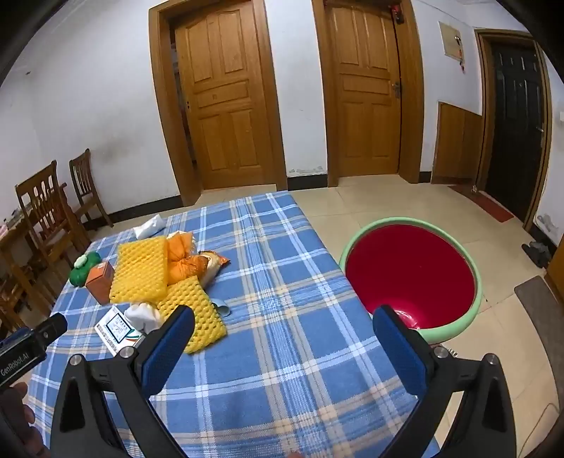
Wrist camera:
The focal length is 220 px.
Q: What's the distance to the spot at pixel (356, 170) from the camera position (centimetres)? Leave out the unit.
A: 200.9
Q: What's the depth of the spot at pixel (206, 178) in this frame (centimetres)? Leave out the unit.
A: 202.2
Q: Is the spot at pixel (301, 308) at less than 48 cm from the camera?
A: yes
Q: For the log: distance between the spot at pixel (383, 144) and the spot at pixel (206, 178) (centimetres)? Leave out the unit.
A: 183.9
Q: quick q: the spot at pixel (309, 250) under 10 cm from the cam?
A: no
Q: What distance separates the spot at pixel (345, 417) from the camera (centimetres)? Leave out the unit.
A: 12.2
